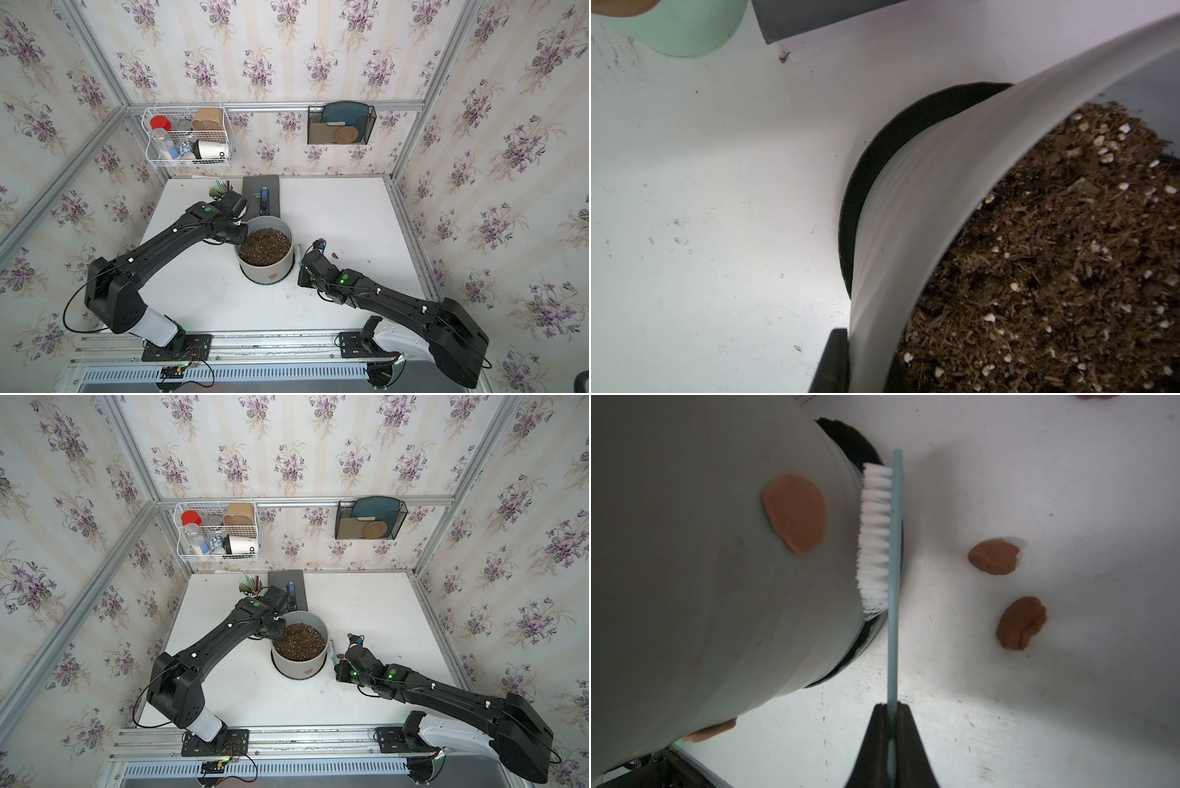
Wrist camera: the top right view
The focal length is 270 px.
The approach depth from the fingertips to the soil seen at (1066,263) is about 1.9 inches.
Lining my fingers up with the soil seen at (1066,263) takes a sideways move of 4.3 inches right.
